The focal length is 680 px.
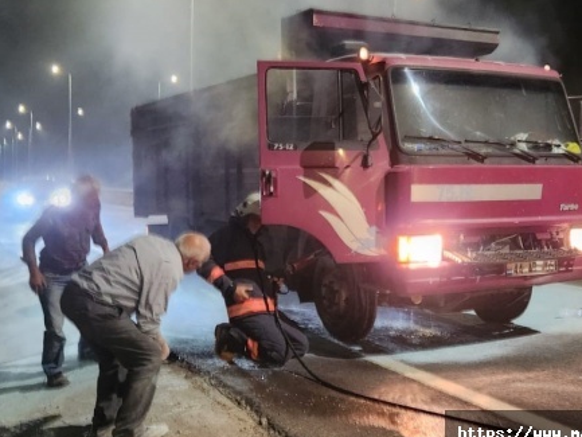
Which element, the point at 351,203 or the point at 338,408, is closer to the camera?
the point at 338,408

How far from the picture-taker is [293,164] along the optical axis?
217 inches

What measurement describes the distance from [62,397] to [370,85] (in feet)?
10.5

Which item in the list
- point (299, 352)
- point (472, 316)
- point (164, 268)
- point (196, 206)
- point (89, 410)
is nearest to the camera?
point (164, 268)

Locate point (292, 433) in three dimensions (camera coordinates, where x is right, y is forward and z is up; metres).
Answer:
(0.01, 3.97, -1.24)

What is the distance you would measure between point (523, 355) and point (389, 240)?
1.51 m

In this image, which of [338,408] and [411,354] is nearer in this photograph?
[338,408]

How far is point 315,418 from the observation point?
422cm

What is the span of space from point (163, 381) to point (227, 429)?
114 centimetres

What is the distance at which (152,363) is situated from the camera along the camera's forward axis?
3842mm

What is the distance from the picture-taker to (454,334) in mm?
6398

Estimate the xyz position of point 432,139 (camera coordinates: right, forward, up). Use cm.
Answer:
(114, 543, 64)

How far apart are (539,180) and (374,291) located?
5.52 ft

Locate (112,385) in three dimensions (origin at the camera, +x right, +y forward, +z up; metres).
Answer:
(-1.02, 4.02, -0.96)

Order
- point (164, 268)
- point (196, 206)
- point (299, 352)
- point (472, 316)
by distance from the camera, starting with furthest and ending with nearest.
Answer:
point (196, 206), point (472, 316), point (299, 352), point (164, 268)

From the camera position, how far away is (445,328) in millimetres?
6639

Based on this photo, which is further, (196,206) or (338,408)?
(196,206)

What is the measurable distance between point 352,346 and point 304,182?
1583mm

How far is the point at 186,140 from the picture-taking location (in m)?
9.49

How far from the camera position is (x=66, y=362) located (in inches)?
223

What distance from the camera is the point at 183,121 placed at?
31.5 feet

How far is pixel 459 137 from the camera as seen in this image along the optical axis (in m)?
5.52

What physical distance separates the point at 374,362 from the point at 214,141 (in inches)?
157
